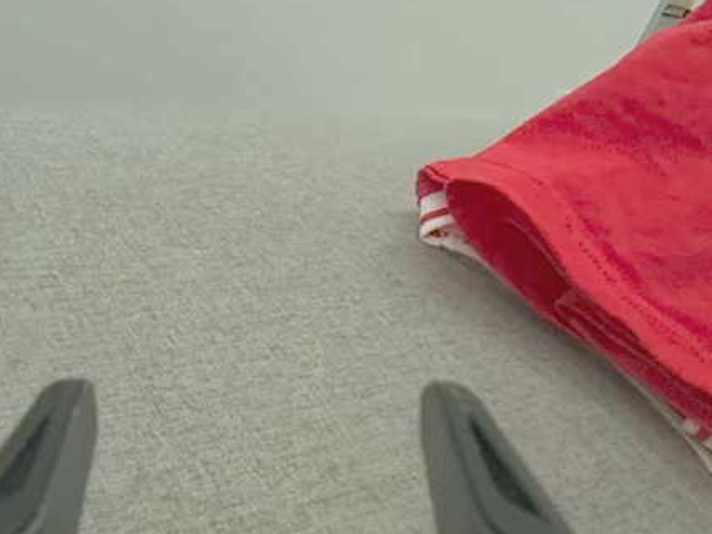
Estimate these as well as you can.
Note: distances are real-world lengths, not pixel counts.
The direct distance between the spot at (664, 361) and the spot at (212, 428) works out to 14 cm.
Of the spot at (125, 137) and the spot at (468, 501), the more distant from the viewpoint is the spot at (125, 137).
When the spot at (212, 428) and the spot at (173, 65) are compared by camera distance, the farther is the spot at (173, 65).
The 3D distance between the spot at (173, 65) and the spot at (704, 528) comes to 59 cm.
